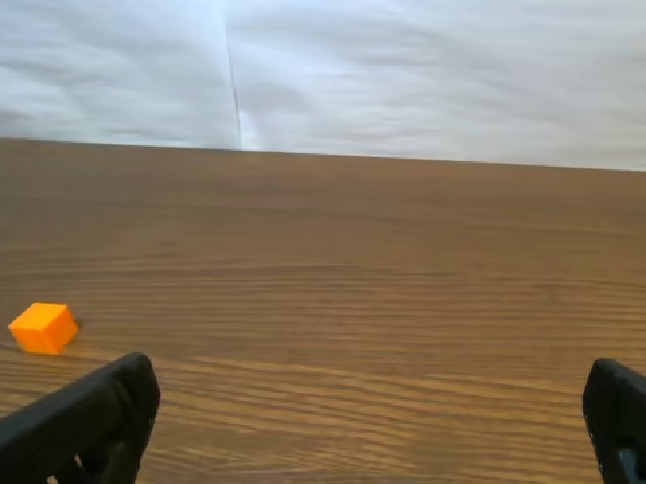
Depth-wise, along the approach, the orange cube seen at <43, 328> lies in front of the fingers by 17 centimeters.
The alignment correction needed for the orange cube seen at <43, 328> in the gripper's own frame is 24 centimeters to the left and 13 centimeters down.
